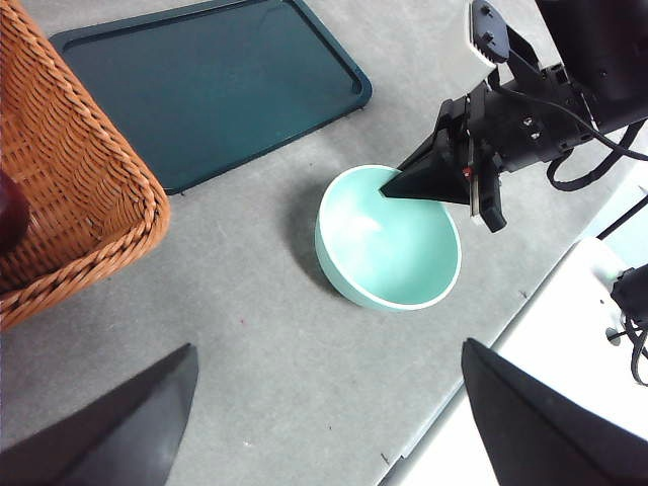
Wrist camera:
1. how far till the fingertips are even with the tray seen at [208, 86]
32.4 cm.
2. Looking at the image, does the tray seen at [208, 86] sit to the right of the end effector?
no
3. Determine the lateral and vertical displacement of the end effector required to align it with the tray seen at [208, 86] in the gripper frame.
11.0 cm left; 5.8 cm up.
